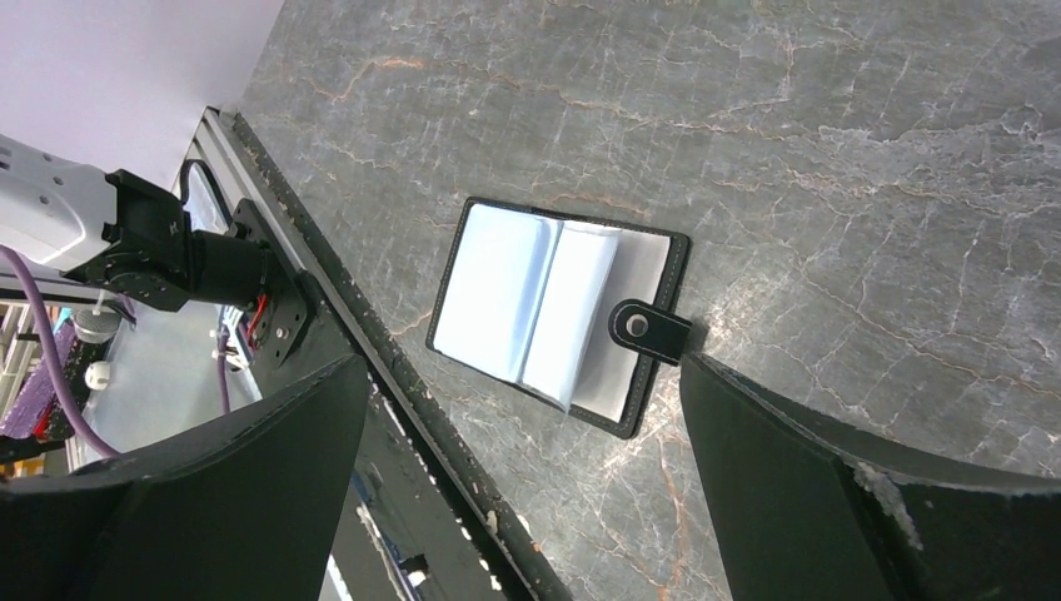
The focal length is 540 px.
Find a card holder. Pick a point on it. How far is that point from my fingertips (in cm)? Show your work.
Where the fingertips would meet: at (523, 364), depth ≈ 14.9 cm
Card holder: at (551, 269), depth ≈ 29.9 cm
Ahead = object depth - fingertip depth = 29.9 - 14.9 = 15.0 cm
Right of the fingertips ≈ 1.4 cm
Down from the fingertips ≈ -3.5 cm
Total distance = √(ahead² + right² + down²) = √(15.0² + 1.4² + (-3.5)²) = 15.5 cm
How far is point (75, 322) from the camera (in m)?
0.723
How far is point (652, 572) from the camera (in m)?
0.250
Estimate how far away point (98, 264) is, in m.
0.383
